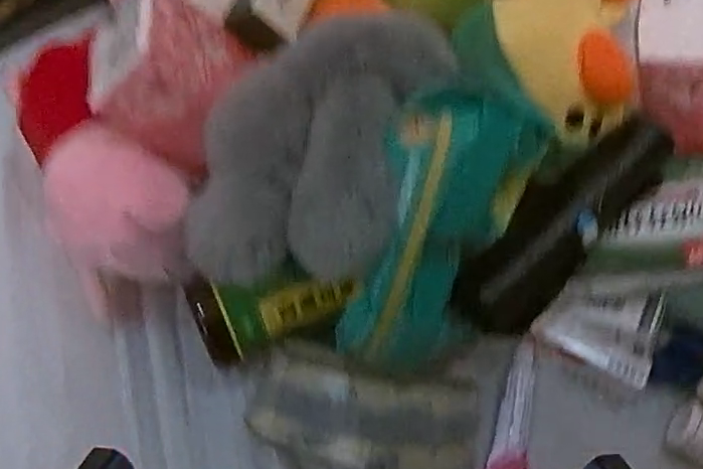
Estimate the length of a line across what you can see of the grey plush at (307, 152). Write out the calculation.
Real size ≈ 13.4 cm
Edges: (253, 284), (365, 13)
Apparent size = √((365 − 253)² + (284 − 13)²) = 293 px
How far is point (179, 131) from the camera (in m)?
0.275
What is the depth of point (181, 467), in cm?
29.5
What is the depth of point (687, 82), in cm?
30.3
